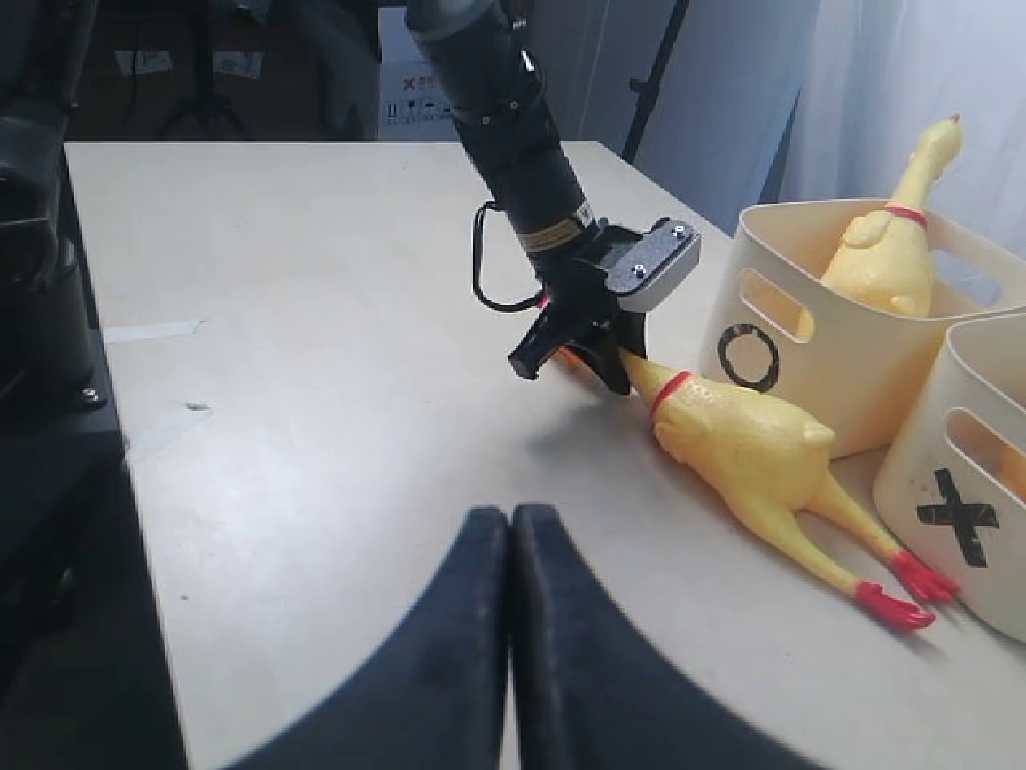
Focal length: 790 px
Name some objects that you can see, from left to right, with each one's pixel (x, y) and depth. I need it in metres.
1. beige plastic bin: [773, 328], 0.600 m
2. beige plastic bin: [938, 486], 0.527 m

